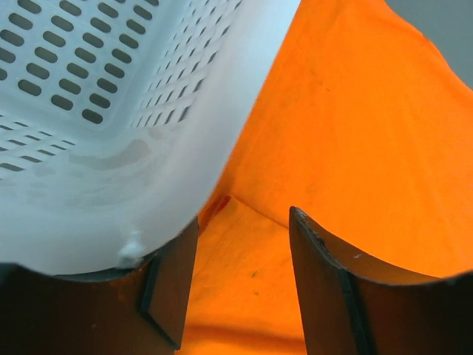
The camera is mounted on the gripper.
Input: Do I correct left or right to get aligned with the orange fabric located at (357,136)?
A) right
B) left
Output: A
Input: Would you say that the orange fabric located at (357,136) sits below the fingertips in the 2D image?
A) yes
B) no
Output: B
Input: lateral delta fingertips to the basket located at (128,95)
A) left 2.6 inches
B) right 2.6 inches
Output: A
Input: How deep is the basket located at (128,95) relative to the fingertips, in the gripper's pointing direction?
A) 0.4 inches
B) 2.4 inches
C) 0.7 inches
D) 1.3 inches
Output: B
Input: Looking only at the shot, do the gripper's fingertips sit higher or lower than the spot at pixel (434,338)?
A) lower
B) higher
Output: B
